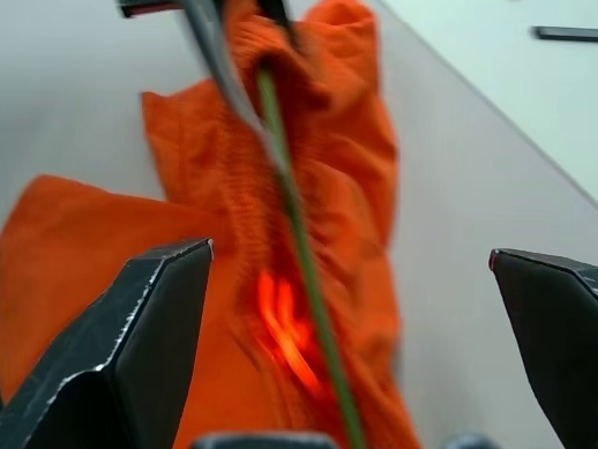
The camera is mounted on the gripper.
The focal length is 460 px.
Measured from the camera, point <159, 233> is 26.5 centimeters away.
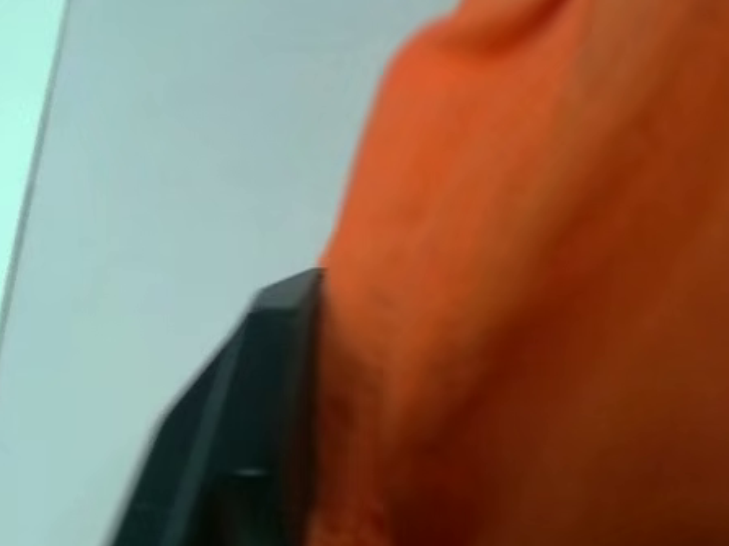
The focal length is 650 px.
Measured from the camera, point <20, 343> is 24.3 centimeters away.
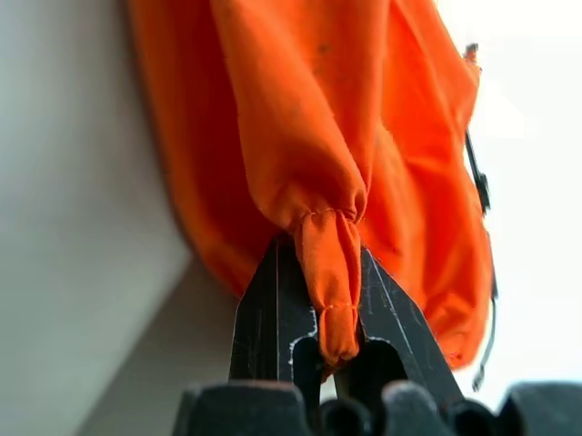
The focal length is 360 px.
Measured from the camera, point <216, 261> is 8.5 centimeters away.
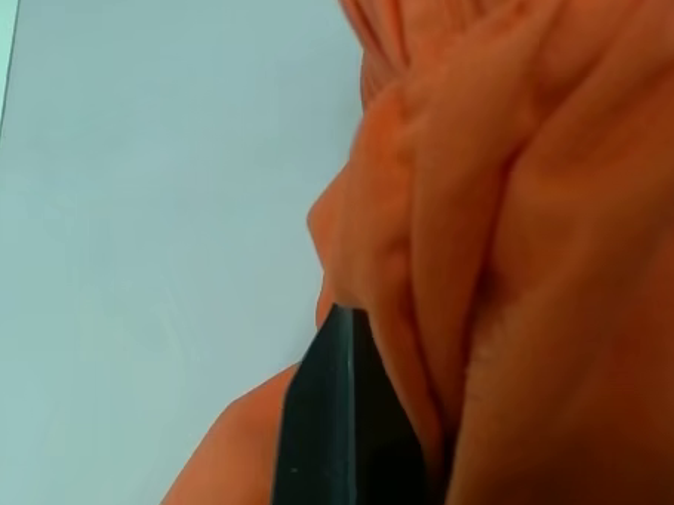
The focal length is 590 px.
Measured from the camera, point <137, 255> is 29.0 centimeters away.
